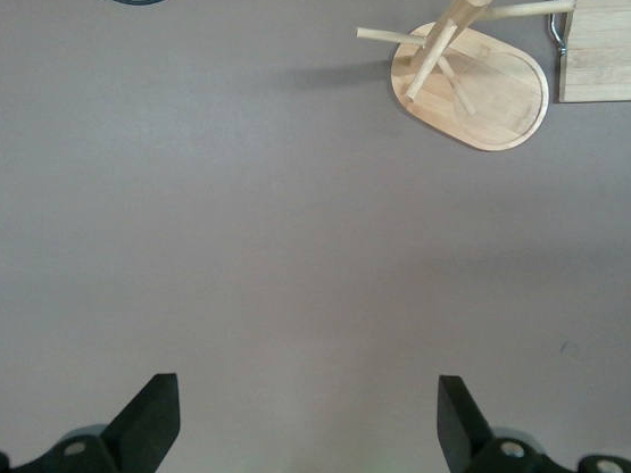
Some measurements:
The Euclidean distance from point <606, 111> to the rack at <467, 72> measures 20.3 centimetres.
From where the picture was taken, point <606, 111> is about 58.4 centimetres away.
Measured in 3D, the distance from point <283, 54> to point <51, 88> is 33.3 centimetres.
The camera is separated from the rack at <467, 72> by 57.8 centimetres.
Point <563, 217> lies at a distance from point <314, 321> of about 39.5 centimetres.
